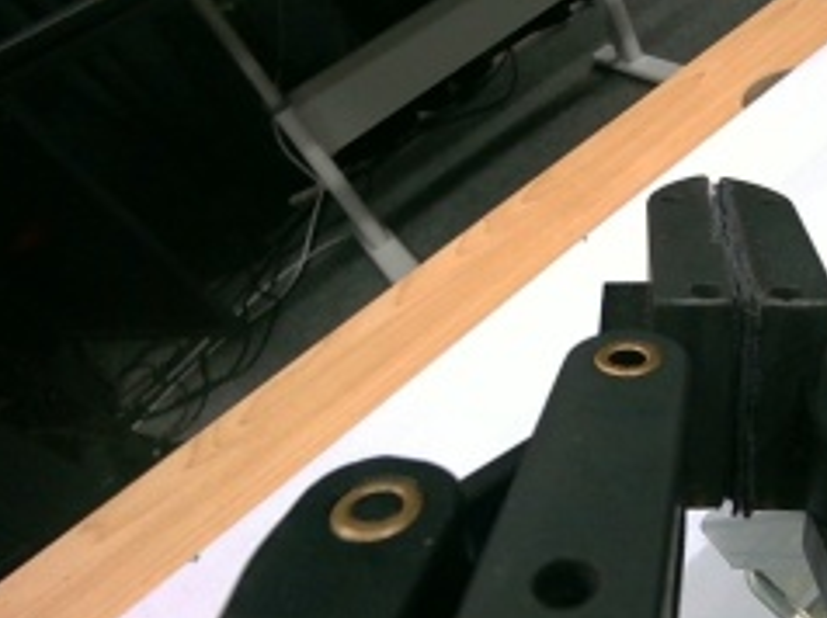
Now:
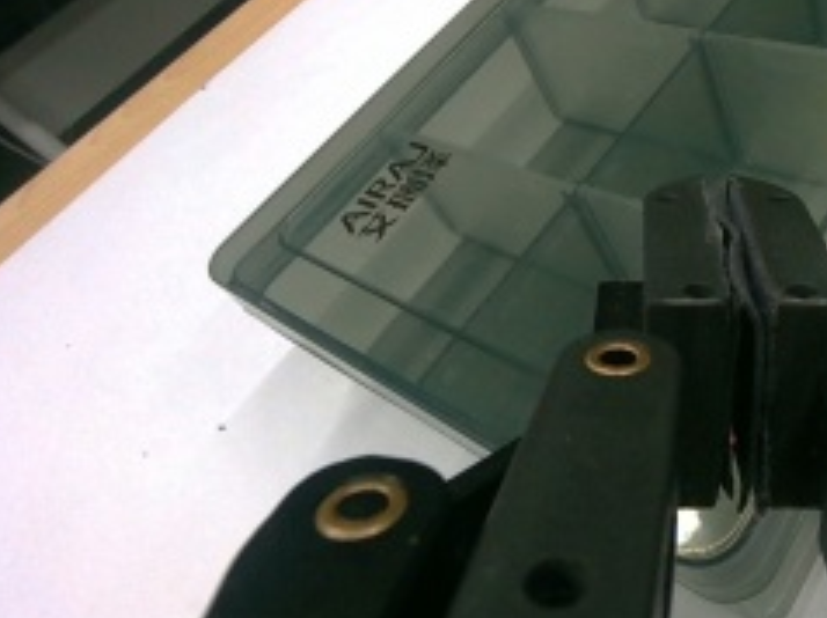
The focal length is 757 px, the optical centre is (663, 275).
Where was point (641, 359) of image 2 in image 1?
on the gripper
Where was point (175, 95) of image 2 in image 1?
[535, 220]
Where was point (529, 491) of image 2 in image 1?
on the gripper
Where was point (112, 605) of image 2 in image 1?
out of view
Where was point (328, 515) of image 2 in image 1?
on the gripper
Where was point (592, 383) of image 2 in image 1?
on the gripper
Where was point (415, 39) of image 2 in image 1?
hidden
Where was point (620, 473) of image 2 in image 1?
on the gripper
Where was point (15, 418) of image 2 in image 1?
hidden
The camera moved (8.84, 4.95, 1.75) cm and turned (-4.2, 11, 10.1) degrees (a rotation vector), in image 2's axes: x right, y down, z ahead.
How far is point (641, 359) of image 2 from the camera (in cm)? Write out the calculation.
Same point in image 1: it moves with the camera, so can't triangulate
Depth ≈ 7.6 cm
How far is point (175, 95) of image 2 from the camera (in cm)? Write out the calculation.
Same point in image 1: (535, 220)
Lens distortion: small
With the camera's turn undone = (535, 220) rotated by (4.2, -11, -10.1) degrees = (364, 198)
Disparity in x = 364 − 175 = 189 px
Pixels from centre = 364 − 663 = -299 px
Depth = (focal length × move right − pixels from centre × move ahead) ÷ disparity = (757 × 8.84 − (-299) × 1.75) ÷ 189 = (6691.88 − (-523.25)) ÷ 189 = 7215.13 ÷ 189 = 38.2 cm
